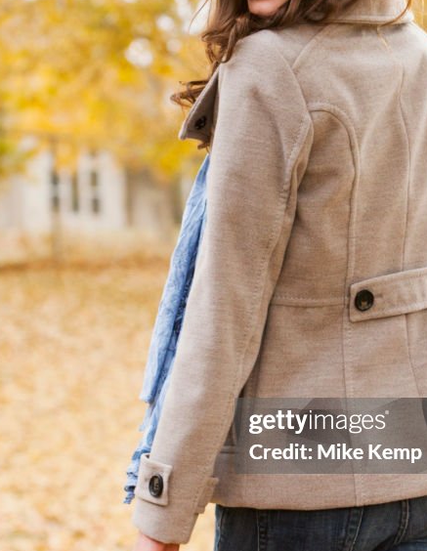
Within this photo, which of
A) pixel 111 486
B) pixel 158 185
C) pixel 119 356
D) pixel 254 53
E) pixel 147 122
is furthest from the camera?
pixel 158 185

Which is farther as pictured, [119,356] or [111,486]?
[119,356]

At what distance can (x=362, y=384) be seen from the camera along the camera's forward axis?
157cm

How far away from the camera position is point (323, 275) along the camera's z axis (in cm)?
156

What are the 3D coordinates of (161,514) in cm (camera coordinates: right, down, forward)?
(-7, 34, 156)

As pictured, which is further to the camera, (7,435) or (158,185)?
(158,185)

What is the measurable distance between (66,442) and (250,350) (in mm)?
6335

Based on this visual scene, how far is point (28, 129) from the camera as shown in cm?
1894

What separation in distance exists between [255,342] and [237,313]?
0.05 m

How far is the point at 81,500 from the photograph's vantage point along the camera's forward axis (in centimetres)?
632

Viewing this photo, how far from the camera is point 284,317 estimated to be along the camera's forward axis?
5.14ft

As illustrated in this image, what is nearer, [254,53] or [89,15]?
[254,53]

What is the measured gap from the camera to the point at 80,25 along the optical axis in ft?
39.9

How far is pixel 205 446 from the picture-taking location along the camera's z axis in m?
1.54

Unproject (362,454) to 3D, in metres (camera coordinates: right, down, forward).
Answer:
(0.22, 0.26, 1.57)

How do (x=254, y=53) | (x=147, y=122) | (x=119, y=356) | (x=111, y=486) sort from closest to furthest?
1. (x=254, y=53)
2. (x=111, y=486)
3. (x=119, y=356)
4. (x=147, y=122)

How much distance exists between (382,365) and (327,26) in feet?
1.65

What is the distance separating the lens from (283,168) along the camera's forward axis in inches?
59.2

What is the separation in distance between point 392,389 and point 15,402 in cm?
757

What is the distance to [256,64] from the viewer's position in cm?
153

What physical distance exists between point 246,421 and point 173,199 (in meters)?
23.8

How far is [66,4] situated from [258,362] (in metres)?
10.6

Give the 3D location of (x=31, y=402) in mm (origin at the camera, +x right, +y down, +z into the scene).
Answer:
(-1485, 1035, 8920)
